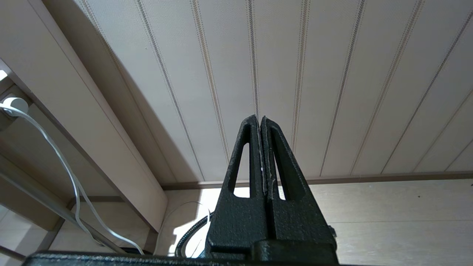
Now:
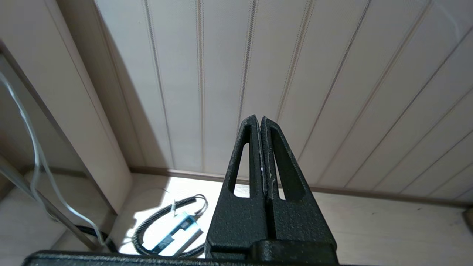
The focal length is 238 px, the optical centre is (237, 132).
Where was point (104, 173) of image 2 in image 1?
[139, 195]
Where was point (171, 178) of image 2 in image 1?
[203, 190]
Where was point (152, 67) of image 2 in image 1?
[166, 88]
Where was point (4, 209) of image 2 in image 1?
[59, 240]
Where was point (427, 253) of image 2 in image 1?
out of view
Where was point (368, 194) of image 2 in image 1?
[409, 177]
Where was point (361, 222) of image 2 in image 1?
[407, 208]
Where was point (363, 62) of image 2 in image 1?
[374, 41]
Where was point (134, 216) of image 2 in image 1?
[174, 232]
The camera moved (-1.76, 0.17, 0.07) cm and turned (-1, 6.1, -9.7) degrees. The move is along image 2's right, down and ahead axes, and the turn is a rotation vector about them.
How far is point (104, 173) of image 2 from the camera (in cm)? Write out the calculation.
Same point in image 1: (139, 195)
Lens distortion: small
Corrected for the turn = (139, 195) rotated by (1, -6.1, 9.7) degrees = (99, 173)
Disparity in x = 99 - 104 = -5 px, too small to triangulate
Depth: about 79.3 cm
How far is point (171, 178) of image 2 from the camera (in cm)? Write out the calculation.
Same point in image 1: (203, 190)
Lens distortion: small
Corrected for the turn = (203, 190) rotated by (1, -6.1, 9.7) degrees = (168, 178)
Disparity in x = 168 - 171 = -3 px, too small to triangulate
Depth: about 108.4 cm
